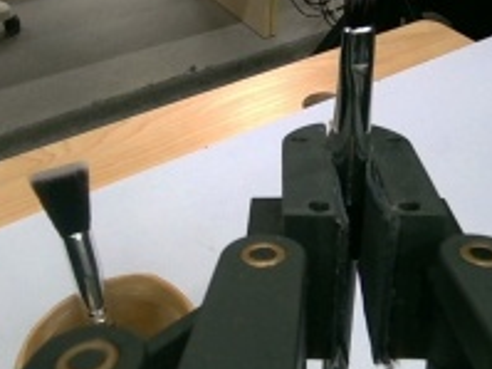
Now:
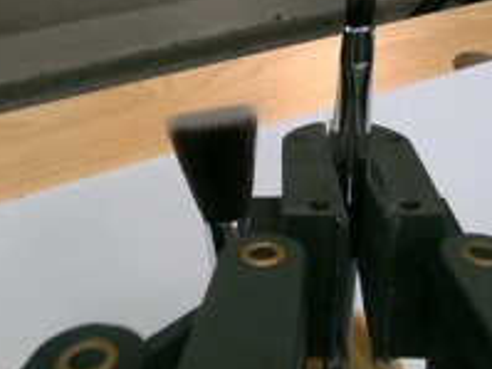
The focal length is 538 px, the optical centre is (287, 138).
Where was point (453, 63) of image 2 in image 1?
[303, 103]
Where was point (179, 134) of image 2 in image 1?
[37, 185]
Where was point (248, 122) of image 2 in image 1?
[80, 173]
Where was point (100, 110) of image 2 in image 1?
[9, 174]
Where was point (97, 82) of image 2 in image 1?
[20, 148]
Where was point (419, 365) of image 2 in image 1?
hidden
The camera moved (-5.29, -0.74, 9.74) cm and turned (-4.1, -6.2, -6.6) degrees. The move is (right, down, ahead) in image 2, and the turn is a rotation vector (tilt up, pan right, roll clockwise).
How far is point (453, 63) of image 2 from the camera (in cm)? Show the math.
Match in image 1: (303, 103)
Lens distortion: small
Corrected for the turn = (303, 103) rotated by (4.1, 6.2, 6.6) degrees = (368, 69)
Disparity in x = 368 - 453 = -85 px
Pixels from centre = 368 - 287 = 81 px
Depth = (focal length × move right - pixels from centre × move ahead) / disparity = (538 × (-5.29) - 81 × 9.74) / (-85) = (-2846.02 - 788.94) / (-85) = -3634.96 / (-85) = 42.8 cm
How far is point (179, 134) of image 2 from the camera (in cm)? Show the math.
Match in image 1: (37, 185)
Lens distortion: small
Corrected for the turn = (37, 185) rotated by (4.1, 6.2, 6.6) degrees = (104, 121)
Disparity in x = 104 - 179 = -75 px
Pixels from centre = 104 - 287 = -183 px
Depth = (focal length × move right - pixels from centre × move ahead) / disparity = (538 × (-5.29) - (-183) × 9.74) / (-75) = (-2846.02 - (-1782.42)) / (-75) = -1063.6 / (-75) = 14.2 cm
